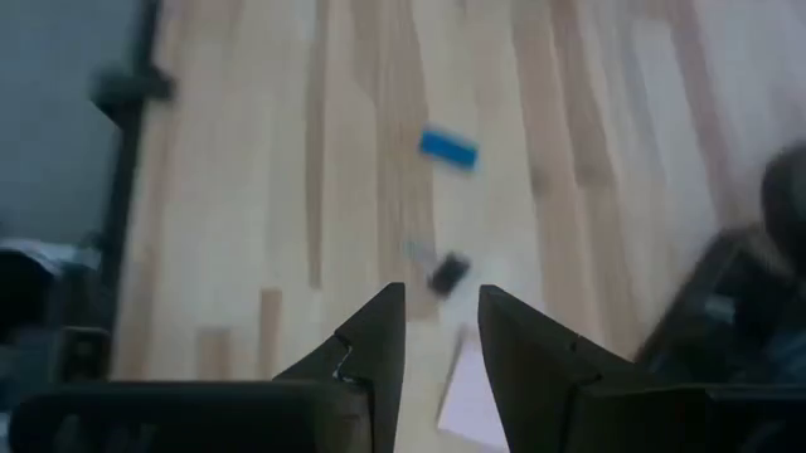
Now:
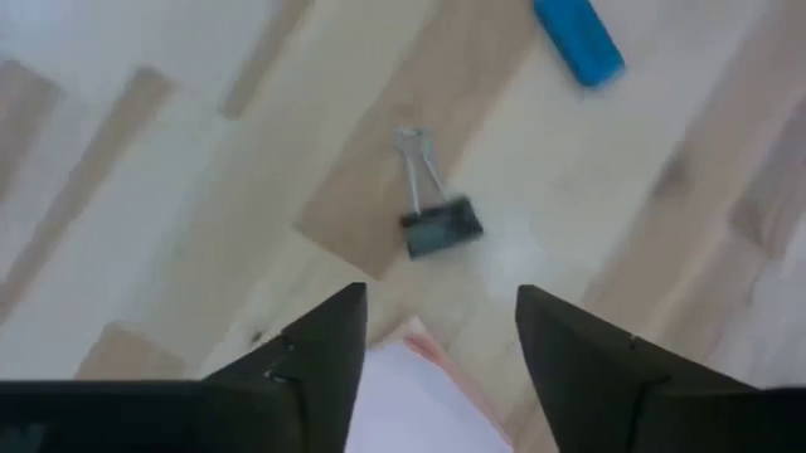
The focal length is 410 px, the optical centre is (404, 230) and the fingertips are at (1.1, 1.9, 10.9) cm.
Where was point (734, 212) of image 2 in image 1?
[577, 177]
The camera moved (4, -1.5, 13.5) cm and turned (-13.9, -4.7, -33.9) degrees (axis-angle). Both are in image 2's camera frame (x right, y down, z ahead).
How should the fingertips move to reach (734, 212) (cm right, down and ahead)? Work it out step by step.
Match in image 1: (577, 177)
Lens distortion: small
With the camera's turn undone = (577, 177) rotated by (13.9, 4.7, 33.9) degrees = (652, 199)
Disparity in x = 652 - 734 = -82 px
Pixels from centre = 652 - 404 = 248 px
Depth = (focal length * move right - pixels from centre * move ahead) / disparity = (410 * 4 - 248 * 13.5) / (-82) = (1640 - 3348) / (-82) = -1708 / (-82) = 20.8 cm
Right of the camera ~ 17.0 cm
Down from the camera ~ -1.0 cm
Offset = (right, down, depth) - fingertips = (17.0, -1.0, 20.8) - (1.1, 1.9, 10.9) = (15.9, -2.9, 9.9) cm
Between the fingers? no
